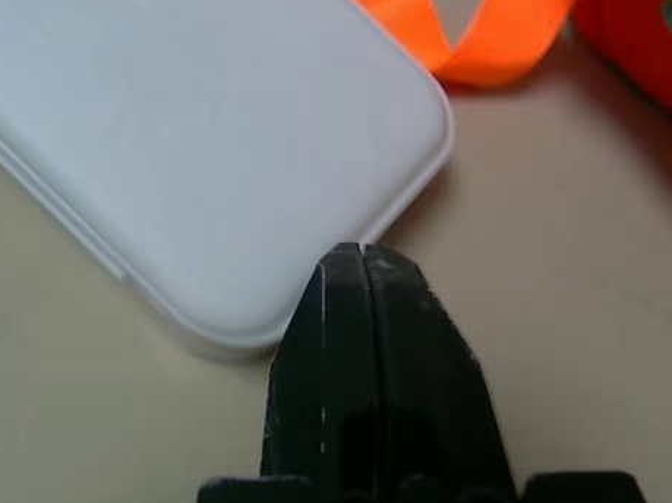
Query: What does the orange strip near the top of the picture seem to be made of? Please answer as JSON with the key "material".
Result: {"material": "woven fabric"}
Query: Given pixel column 142, row 164 and pixel column 655, row 192, return the one farther from the camera.
Result: Pixel column 655, row 192.
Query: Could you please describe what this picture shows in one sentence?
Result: A black gripper points towards a flat white object with rounded corners on a beige surface, with an orange strap and part of a red object near the top.
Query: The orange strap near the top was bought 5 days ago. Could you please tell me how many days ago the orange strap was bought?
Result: The orange strap was bought 5 days ago.
Query: checking depth order, pixel column 375, row 130 or pixel column 378, row 299 nearer the camera?
Result: Pixel column 378, row 299.
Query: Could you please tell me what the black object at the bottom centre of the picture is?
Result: It is a gripper with its two fingers close together.
Query: Tell me how far into the scene the case near column 147, row 100 sits, measured from the camera. (Unit: cm)
Result: 13.0 centimetres.
